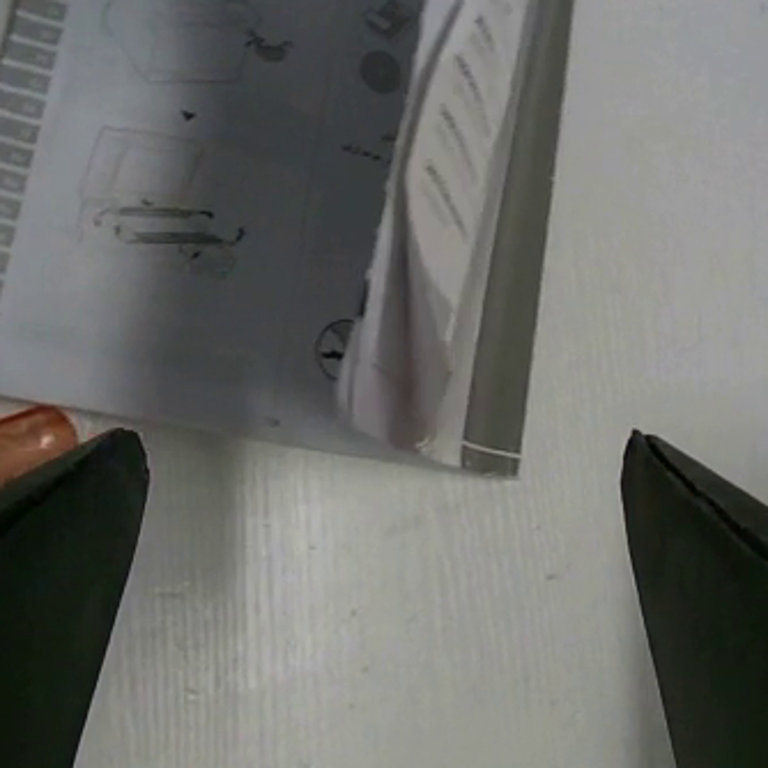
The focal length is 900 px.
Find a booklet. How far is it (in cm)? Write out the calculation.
Position in the image: (258, 201)
Edge pixels: (1, 61), (554, 141)
Span in pixels = sqrt((554 - 1)**2 + (141 - 61)**2) = 559 px
Real span ~ 18.9 cm
Distance = focal length * real span / span in pixels = 900 * 18.9 / 559 = 30.4 cm
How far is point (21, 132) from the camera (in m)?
0.266
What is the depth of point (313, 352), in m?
0.293
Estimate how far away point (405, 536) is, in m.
0.299
